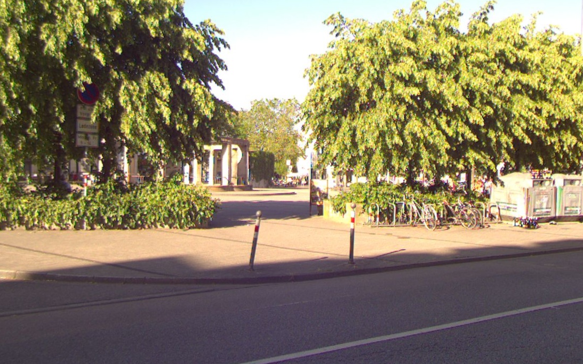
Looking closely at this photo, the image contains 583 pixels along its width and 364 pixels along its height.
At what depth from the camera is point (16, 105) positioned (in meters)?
12.3

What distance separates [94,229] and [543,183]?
13.9m

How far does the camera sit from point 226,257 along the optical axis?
31.1ft

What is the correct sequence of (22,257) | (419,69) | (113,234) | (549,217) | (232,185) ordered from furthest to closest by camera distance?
(232,185) > (549,217) > (419,69) > (113,234) > (22,257)

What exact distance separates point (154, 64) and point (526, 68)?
12.4 metres

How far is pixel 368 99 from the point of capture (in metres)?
16.4

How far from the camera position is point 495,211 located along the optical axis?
58.8ft

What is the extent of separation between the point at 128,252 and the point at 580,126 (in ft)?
52.9

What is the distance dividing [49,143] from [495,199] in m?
14.0

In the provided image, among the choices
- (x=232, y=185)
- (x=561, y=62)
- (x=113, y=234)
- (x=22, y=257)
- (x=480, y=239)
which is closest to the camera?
(x=22, y=257)

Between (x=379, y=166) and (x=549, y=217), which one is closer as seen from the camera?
(x=379, y=166)

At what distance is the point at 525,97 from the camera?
17.6 m

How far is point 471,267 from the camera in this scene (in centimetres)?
932

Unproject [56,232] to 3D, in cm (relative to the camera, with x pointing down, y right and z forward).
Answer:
(115, -559, 1243)

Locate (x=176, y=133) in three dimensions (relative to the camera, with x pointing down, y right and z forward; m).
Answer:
(-1.28, -3.15, 14.33)

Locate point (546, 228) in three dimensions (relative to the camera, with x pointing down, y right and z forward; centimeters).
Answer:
(129, 736, 1537)

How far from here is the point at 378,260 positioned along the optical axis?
9689mm

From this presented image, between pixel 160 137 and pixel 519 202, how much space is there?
37.5 ft

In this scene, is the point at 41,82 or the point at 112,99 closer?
the point at 41,82

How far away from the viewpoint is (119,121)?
13.1 meters

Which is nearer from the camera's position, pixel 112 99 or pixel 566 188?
pixel 112 99

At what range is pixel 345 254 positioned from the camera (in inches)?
400

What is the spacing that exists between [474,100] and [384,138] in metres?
3.70
